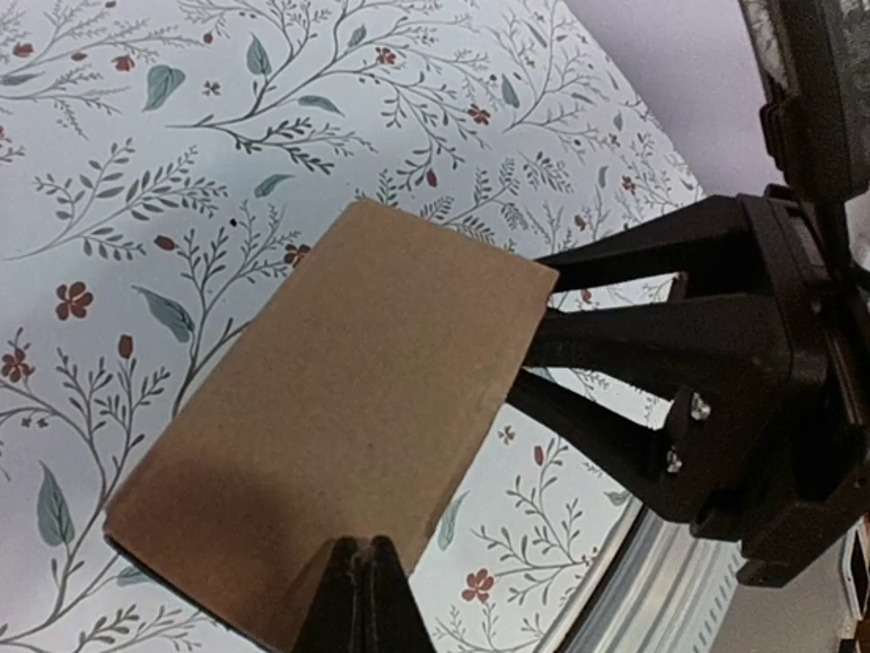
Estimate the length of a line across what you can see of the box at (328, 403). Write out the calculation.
True size: about 5.7 cm
Edge pixels: (241, 337), (449, 497)
Size in the image = sqrt((449 - 241)^2 + (497 - 337)^2) = 262 px
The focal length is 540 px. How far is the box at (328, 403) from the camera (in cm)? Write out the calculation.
Distance from the camera = focal length * true size / size in the image = 540 * 5.7 / 262 = 11.7 cm
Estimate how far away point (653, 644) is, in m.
0.27
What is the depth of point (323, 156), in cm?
27.8
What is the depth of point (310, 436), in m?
0.11
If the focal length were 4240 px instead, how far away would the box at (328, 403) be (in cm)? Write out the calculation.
Distance from the camera = focal length * true size / size in the image = 4240 * 5.7 / 262 = 92.2 cm
